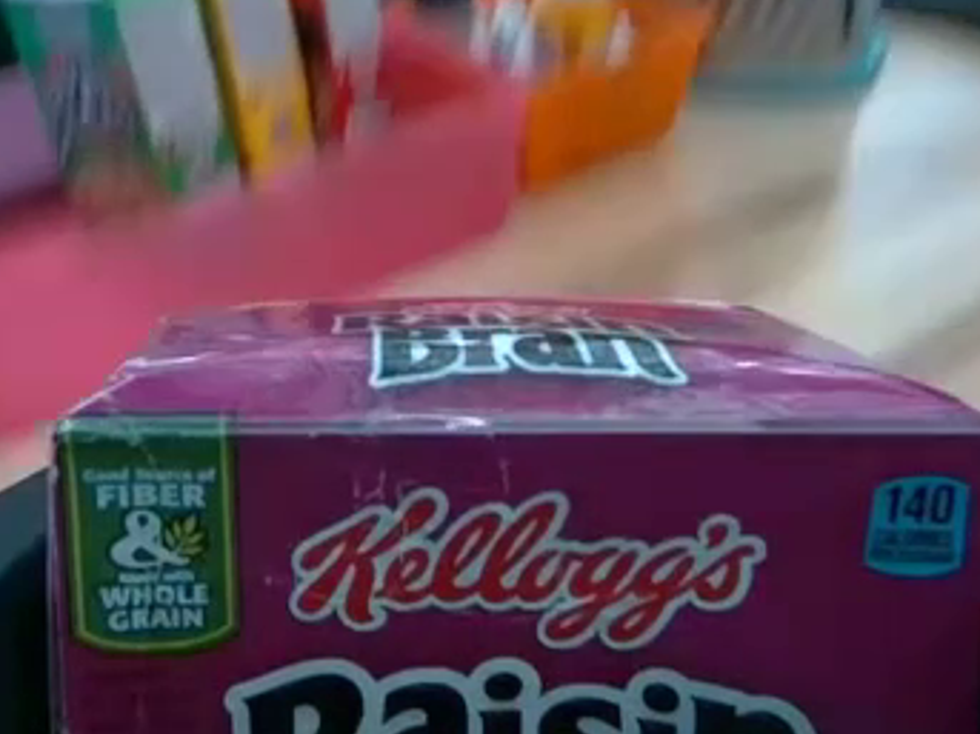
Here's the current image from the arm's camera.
1. How far is the fingertip position from the box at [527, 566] in mm?
48
